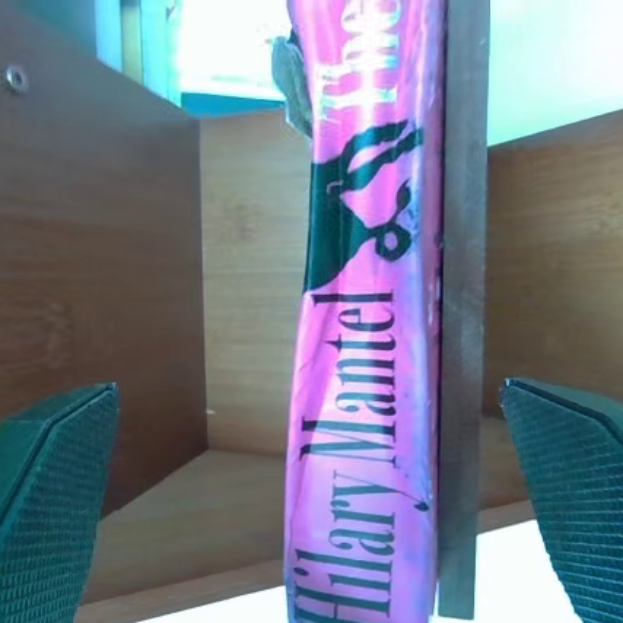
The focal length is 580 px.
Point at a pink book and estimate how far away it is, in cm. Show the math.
Location: (366, 436)
Edges: (297, 343), (439, 345)
Span in pixels = √((439 - 297)² + (345 - 343)²) = 142 px
True span ≈ 2.4 cm
Distance = focal length · true span / span in pixels = 580 · 2.4 / 142 = 9.8 cm
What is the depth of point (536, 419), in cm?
9.7
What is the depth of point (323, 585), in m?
0.099
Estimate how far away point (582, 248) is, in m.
0.293
